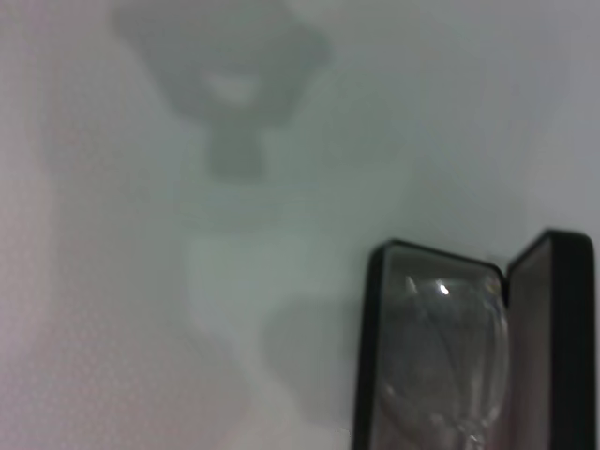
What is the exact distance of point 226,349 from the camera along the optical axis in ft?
0.81

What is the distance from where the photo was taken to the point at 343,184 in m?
0.29

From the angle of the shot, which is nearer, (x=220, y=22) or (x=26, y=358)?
(x=26, y=358)

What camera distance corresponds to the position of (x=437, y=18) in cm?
33.8

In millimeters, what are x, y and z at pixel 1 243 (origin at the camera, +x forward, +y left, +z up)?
(224, 119, -7)

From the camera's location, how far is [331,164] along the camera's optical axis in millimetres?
289

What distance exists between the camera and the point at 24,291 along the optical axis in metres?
0.22

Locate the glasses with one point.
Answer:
(445, 352)

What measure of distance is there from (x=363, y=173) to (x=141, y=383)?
0.15 m

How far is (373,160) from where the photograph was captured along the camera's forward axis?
0.30 m

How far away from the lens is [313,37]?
11.84 inches

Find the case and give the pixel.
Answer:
(370, 376)

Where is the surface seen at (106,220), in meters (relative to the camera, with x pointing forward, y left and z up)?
(0.241, 0.084, 0.002)

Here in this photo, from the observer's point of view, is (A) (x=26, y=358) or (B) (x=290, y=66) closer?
(A) (x=26, y=358)

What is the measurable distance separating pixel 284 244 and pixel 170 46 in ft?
0.35

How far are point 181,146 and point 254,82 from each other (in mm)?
52

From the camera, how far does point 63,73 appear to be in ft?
0.82

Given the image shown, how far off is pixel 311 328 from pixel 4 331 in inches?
4.96
